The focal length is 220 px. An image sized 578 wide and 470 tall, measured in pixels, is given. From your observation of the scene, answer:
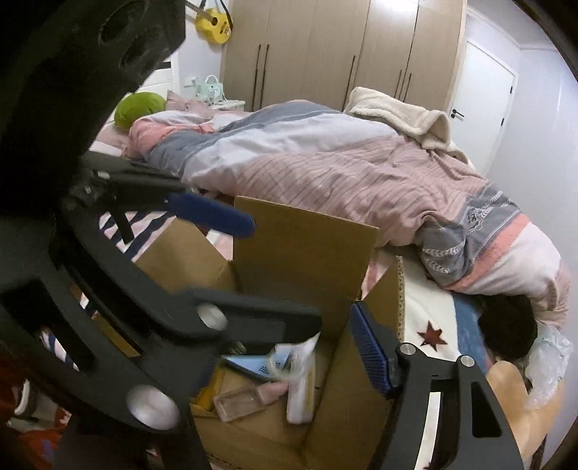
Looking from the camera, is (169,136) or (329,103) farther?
(329,103)

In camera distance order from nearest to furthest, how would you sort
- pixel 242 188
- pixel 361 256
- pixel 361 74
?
pixel 361 256 → pixel 242 188 → pixel 361 74

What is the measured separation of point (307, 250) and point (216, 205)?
0.093 m

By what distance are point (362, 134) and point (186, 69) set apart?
5.458ft

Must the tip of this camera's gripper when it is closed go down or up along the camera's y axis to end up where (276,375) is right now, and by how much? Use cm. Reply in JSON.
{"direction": "down", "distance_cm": 9.7}

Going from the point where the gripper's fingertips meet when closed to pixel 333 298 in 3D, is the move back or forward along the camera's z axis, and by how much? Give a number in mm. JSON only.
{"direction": "forward", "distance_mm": 77}

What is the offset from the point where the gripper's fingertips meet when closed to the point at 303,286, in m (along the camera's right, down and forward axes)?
(0.014, 0.002, 0.083)

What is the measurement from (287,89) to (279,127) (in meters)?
1.597

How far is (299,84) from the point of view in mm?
1593

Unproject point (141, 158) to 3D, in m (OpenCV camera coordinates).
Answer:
(-0.526, -0.315, 0.626)

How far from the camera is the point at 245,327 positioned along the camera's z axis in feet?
0.197

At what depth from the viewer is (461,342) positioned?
0.270 m

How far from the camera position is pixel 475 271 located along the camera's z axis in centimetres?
31.4

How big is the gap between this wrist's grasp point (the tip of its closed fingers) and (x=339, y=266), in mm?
76

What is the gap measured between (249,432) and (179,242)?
215mm

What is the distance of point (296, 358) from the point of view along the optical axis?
20.7cm

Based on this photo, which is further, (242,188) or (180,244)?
(242,188)

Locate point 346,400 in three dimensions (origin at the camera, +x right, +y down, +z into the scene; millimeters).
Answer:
(42, 110, 128)

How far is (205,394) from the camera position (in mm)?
195

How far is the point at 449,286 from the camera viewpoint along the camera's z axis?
1.149 ft

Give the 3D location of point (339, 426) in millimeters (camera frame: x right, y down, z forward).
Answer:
(36, 124, 114)

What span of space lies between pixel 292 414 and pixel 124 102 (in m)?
1.079

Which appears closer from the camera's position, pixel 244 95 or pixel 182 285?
pixel 182 285

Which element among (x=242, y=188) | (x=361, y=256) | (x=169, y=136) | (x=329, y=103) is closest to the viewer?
(x=361, y=256)

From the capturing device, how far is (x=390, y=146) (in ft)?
1.880

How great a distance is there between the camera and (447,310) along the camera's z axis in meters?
0.324

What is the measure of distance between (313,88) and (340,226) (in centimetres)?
198.0
